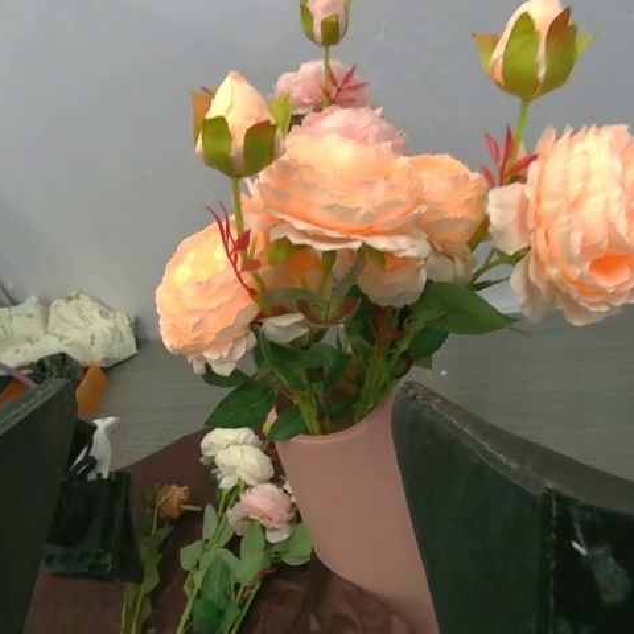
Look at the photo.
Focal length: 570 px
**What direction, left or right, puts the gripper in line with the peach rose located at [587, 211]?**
right

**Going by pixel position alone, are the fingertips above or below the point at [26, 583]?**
above

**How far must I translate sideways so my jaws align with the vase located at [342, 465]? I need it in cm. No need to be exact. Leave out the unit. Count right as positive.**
7

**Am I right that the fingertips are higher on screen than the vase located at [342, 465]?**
yes

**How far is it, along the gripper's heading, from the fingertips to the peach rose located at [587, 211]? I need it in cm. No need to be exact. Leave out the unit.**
7

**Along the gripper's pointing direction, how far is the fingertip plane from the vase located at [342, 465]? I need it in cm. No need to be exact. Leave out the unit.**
8

